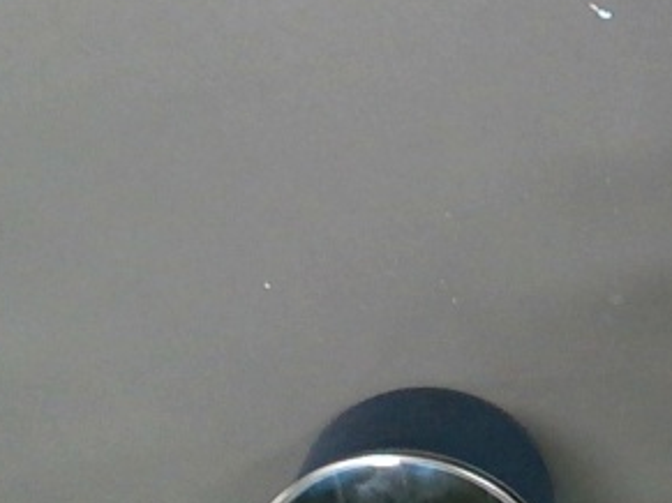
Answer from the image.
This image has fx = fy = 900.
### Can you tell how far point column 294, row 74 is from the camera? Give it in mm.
Approximately 488 mm.

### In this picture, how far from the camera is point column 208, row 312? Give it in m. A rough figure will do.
0.54 m, roughly.

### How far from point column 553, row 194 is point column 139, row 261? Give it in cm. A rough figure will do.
Best guess: 24 cm.

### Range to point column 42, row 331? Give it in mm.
The camera is 572 mm from point column 42, row 331.

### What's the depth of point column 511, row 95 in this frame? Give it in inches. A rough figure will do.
I'd say 18 in.

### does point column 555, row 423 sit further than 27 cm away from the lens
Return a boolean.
true

